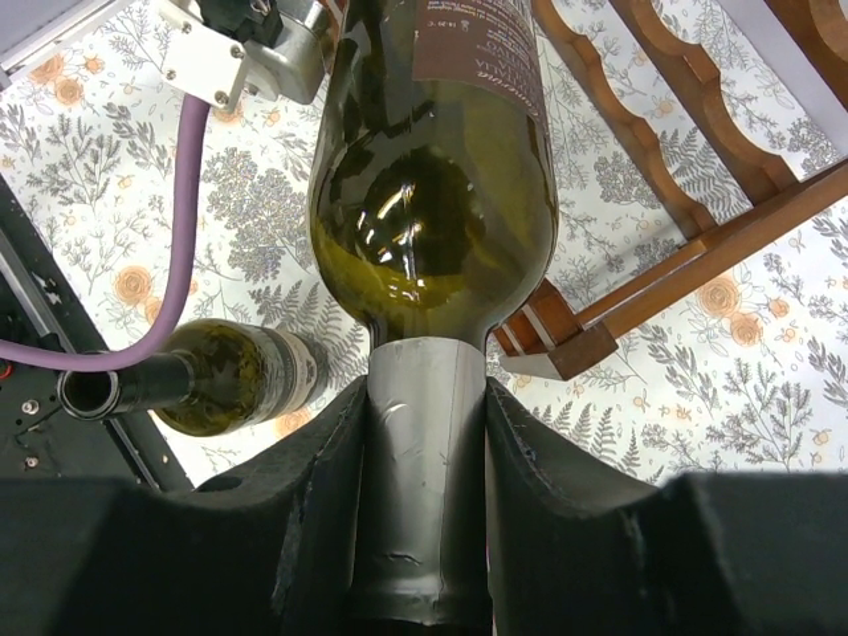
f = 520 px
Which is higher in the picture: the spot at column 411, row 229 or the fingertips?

The spot at column 411, row 229 is higher in the picture.

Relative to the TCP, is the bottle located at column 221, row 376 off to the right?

No.

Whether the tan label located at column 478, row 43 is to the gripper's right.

Yes.

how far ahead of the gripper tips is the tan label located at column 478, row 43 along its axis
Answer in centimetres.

About 7.3 centimetres along the axis.

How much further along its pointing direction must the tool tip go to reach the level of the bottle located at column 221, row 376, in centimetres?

Around 8.8 centimetres forward.

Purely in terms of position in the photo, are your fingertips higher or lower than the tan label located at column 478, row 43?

In the photo, the fingertips appear lower than the tan label located at column 478, row 43.

